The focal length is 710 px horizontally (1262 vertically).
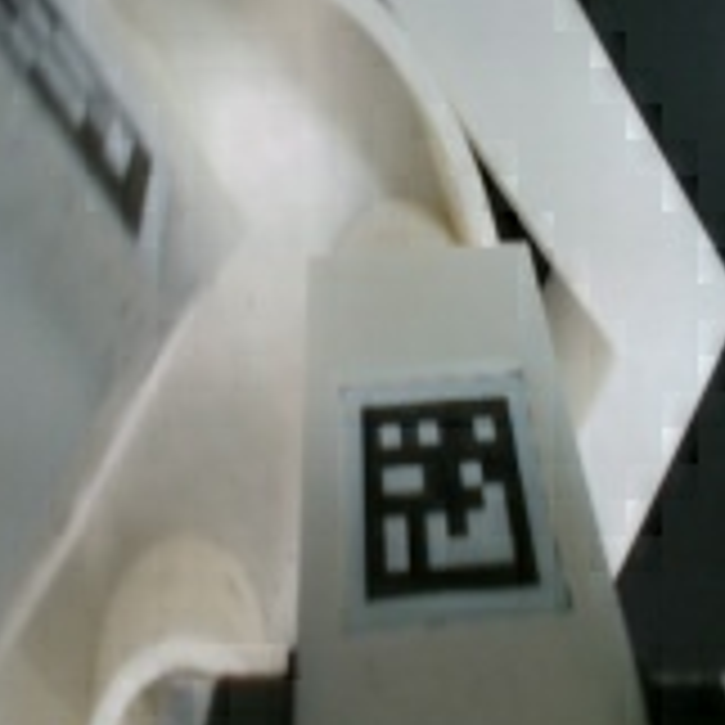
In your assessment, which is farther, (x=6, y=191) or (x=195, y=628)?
(x=195, y=628)

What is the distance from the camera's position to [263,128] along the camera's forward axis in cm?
13.0

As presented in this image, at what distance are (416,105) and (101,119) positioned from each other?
2.07 inches

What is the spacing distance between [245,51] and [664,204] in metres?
0.076

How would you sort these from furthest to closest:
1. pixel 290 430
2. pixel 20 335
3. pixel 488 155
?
pixel 290 430 > pixel 488 155 > pixel 20 335

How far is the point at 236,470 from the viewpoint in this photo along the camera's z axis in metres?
0.144

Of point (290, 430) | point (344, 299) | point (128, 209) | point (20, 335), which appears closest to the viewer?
point (20, 335)

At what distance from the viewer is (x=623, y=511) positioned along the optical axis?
0.138 m

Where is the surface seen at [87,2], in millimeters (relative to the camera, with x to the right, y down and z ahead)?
(-36, -27, 98)

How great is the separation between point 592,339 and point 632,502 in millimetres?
20

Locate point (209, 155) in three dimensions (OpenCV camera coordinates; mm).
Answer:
(-27, -21, 130)

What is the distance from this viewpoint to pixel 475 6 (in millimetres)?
111

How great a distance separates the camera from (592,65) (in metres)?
0.117

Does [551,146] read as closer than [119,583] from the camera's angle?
Yes

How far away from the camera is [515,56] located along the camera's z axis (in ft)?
0.373

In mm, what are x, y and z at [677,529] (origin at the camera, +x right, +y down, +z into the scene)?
(82, 25, 181)

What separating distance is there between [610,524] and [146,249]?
0.329 ft

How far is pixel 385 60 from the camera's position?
11.5cm

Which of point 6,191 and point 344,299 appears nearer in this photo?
point 6,191

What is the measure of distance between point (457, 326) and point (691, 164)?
9.6 cm

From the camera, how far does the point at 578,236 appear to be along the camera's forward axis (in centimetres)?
12.3

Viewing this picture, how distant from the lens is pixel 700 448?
0.581ft

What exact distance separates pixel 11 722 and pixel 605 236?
0.119 m
